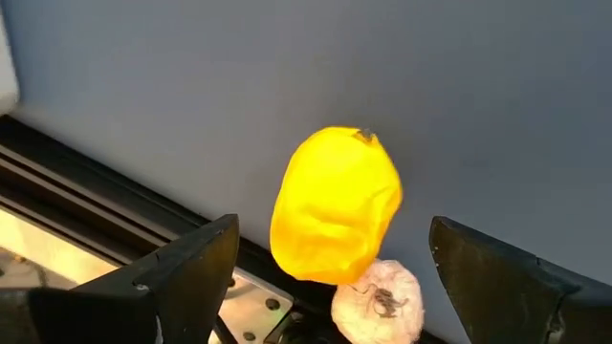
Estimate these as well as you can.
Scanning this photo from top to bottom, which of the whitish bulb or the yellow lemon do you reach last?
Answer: the whitish bulb
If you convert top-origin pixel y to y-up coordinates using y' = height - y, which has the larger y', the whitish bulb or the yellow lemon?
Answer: the yellow lemon
